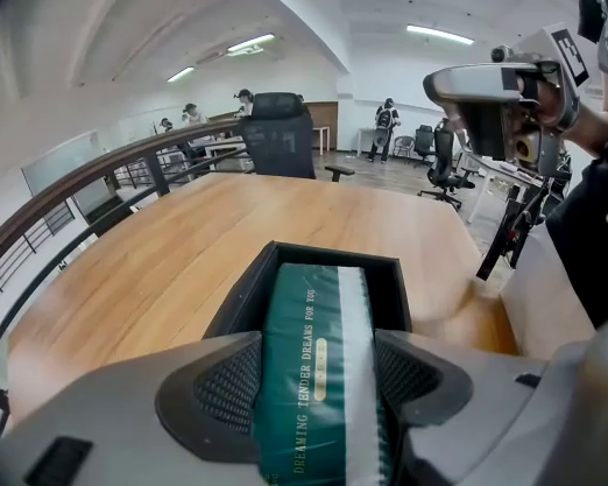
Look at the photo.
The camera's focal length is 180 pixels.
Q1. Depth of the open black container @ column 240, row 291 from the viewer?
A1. Approximately 12.8 cm

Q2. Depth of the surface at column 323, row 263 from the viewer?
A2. Approximately 16.9 cm

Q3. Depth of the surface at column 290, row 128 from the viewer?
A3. Approximately 106.6 cm

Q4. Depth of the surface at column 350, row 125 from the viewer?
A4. Approximately 400.2 cm

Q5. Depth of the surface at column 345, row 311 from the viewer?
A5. Approximately 9.4 cm

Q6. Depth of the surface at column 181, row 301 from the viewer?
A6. Approximately 22.4 cm

